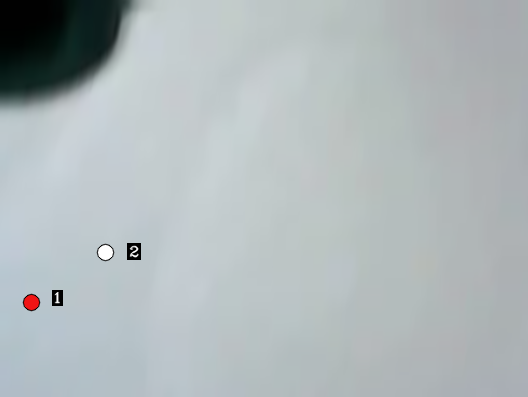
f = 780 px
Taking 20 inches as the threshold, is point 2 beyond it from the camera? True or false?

false

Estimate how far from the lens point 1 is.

Point 1 sits about 9.0 inches away.

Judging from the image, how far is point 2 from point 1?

approx 1.1 inches

